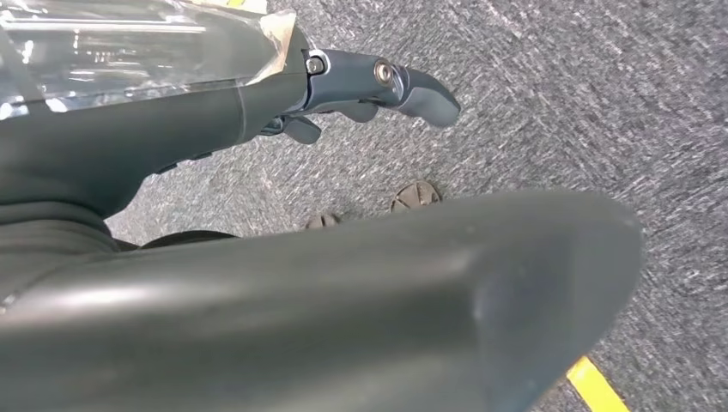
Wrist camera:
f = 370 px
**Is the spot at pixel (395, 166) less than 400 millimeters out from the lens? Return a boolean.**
true

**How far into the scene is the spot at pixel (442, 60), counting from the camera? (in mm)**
268 millimeters

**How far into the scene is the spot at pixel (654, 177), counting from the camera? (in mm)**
216 millimeters

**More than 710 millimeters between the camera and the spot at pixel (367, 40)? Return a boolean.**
false

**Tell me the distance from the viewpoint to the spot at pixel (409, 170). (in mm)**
290 millimeters

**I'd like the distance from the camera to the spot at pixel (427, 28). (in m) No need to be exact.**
0.27 meters

